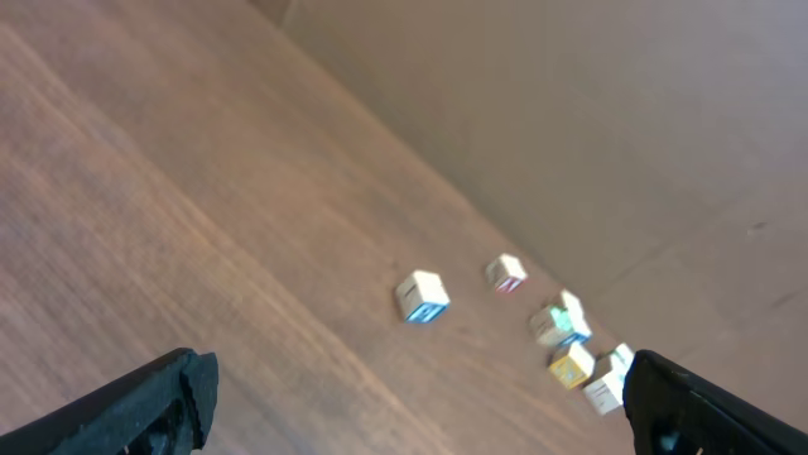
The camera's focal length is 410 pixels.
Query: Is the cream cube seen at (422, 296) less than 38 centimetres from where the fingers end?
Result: Yes
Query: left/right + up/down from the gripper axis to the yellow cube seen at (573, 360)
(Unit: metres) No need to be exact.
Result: Right: 0.17 metres / down: 0.23 metres
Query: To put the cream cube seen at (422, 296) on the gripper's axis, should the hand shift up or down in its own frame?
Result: Down
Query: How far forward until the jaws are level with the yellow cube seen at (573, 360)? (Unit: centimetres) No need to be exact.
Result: Around 25 centimetres
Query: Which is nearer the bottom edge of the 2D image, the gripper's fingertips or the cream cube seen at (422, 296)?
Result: The gripper's fingertips
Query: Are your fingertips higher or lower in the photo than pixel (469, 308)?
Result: Lower
